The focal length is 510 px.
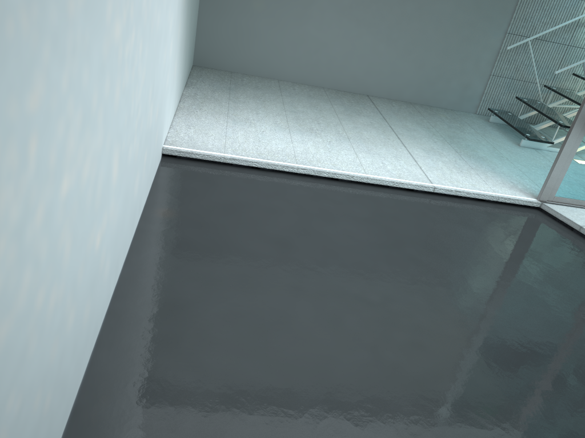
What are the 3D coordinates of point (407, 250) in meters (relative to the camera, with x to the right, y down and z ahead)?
(0.58, 0.25, 2.55)

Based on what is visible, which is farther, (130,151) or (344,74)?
(344,74)

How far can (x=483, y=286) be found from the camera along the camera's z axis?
2394mm

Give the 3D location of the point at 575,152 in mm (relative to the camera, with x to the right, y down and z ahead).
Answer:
(1787, -309, 3197)

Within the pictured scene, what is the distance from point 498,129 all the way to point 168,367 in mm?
4107

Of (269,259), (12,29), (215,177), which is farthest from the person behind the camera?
(215,177)

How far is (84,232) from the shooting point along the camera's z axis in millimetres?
1287

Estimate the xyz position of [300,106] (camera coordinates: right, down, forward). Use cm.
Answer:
(7, -78, 418)

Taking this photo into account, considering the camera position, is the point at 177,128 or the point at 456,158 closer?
the point at 177,128

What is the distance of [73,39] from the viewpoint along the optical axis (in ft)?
3.24

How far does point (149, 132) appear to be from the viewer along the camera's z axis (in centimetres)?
230

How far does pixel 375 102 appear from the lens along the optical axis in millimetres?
4758

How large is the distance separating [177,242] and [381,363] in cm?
100

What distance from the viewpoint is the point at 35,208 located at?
894 mm

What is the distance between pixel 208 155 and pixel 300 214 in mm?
698

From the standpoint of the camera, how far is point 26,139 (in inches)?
31.9

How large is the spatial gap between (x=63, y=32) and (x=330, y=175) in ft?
7.48

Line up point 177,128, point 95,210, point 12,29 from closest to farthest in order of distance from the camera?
point 12,29, point 95,210, point 177,128

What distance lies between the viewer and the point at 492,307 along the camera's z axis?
2257 millimetres

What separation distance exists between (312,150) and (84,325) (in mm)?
2154

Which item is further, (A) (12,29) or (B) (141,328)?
(B) (141,328)

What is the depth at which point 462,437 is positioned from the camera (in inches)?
62.5

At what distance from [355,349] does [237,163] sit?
4.92ft
